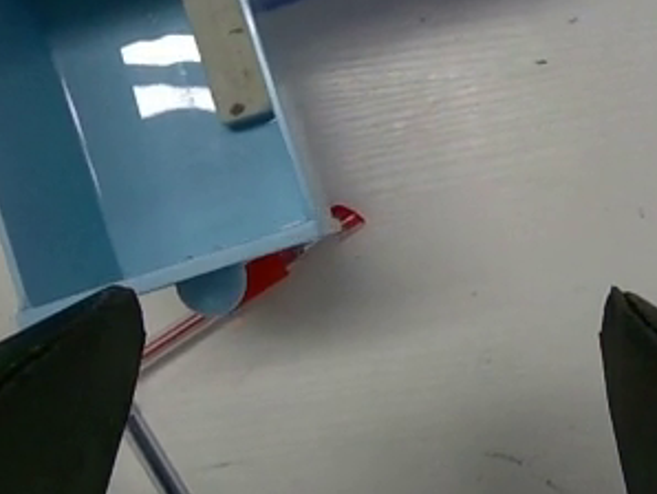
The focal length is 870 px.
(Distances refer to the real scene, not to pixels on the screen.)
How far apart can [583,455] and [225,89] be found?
0.674 feet

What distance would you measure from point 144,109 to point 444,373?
160 millimetres

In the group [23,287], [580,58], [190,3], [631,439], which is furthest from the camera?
[580,58]

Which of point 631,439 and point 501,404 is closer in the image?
point 631,439

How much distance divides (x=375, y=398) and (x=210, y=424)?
0.225ft

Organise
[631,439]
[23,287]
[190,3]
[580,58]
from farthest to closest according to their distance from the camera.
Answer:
1. [580,58]
2. [190,3]
3. [23,287]
4. [631,439]

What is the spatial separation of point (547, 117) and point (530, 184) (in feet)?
0.09

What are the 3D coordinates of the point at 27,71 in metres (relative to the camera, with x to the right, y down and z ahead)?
(-0.086, -0.050, 0.254)

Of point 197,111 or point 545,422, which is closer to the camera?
point 197,111

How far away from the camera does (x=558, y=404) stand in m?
0.35

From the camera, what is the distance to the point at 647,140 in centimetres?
34.2

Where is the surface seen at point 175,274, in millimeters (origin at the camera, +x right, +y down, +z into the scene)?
(-35, 6, 205)

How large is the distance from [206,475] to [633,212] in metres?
0.20

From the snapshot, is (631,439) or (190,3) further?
(190,3)

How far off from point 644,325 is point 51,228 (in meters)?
0.17

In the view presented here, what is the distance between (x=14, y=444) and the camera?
107 millimetres

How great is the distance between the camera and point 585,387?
1.133 ft

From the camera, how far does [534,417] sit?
13.68 inches

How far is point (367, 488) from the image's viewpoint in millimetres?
355

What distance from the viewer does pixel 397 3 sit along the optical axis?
1.157ft

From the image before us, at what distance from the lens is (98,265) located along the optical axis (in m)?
0.26

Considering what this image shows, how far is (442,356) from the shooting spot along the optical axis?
1.153 feet

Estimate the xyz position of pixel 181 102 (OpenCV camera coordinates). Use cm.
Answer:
(-4.6, -4.6, 27.6)
